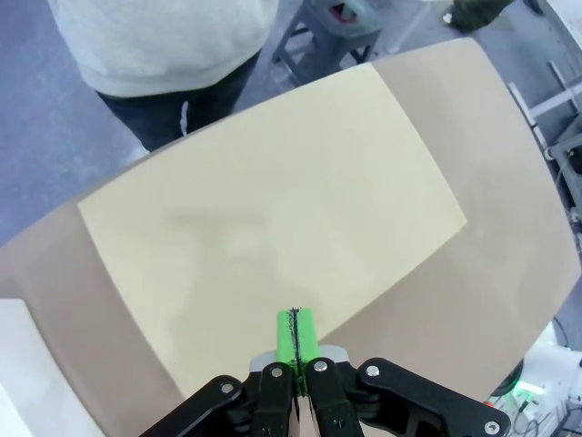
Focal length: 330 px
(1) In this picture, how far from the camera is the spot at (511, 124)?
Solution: In this image, the depth of the spot at (511, 124) is roughly 0.540 metres.
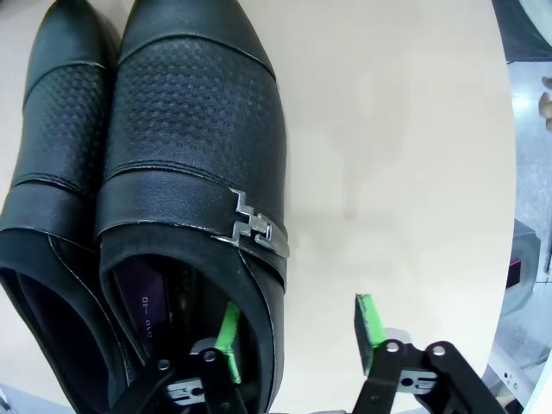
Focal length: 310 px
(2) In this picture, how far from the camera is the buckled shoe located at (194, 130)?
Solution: In this image, the depth of the buckled shoe located at (194, 130) is roughly 0.121 metres.
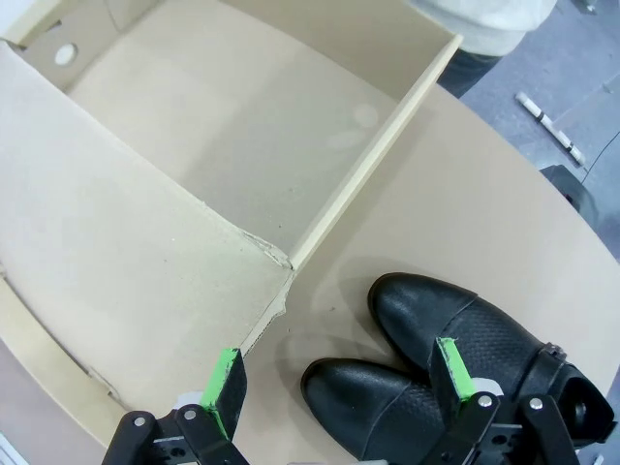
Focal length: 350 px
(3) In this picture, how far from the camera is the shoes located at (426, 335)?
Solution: In this image, the depth of the shoes located at (426, 335) is roughly 0.248 metres.
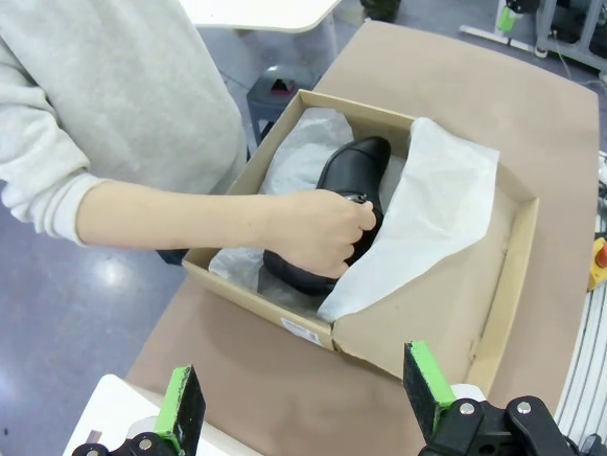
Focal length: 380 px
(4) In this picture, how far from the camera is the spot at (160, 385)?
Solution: In this image, the depth of the spot at (160, 385) is roughly 0.513 metres.
